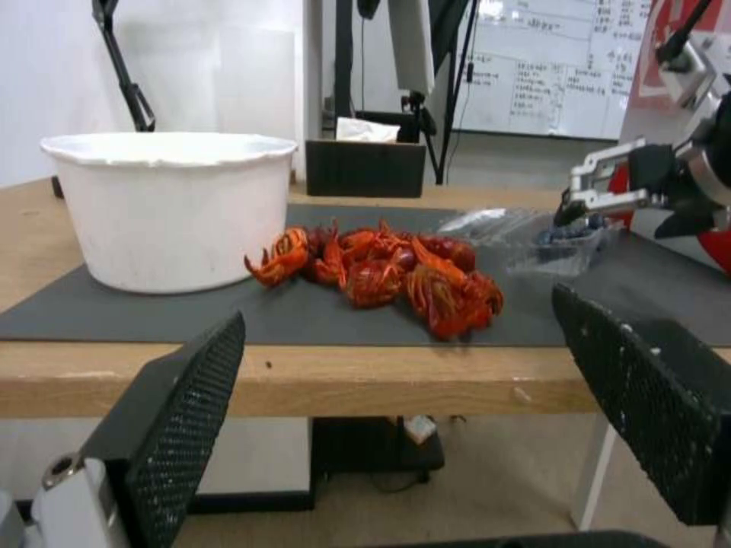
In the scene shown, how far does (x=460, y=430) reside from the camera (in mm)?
1430

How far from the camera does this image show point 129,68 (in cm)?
74.2

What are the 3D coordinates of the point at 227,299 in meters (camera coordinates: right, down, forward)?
(-0.117, 0.014, 0.313)

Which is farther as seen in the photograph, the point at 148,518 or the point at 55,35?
the point at 55,35

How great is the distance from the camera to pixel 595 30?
248.5 cm

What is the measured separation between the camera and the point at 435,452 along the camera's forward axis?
122.2 centimetres

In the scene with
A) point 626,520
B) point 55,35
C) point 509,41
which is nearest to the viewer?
point 55,35

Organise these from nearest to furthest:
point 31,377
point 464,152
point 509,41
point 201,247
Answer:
1. point 31,377
2. point 201,247
3. point 509,41
4. point 464,152

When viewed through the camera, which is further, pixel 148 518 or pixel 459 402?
pixel 459 402

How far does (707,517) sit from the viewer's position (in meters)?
0.07

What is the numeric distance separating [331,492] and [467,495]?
0.44 meters

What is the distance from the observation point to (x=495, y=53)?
2.47 meters

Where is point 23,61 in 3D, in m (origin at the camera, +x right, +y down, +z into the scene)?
(-0.664, -0.314, 0.713)

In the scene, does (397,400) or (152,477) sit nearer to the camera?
(152,477)

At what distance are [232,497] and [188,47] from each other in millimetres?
885

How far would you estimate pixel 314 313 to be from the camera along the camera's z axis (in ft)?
0.98

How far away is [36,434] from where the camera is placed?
96.7cm

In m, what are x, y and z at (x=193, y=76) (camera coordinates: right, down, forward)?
(-0.354, -0.311, 0.760)

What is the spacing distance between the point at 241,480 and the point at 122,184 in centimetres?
94.0

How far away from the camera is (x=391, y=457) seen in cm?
119.2

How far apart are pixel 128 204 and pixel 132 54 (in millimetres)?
618

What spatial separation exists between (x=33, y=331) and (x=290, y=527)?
95.0 centimetres

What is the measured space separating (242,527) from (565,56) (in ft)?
9.20
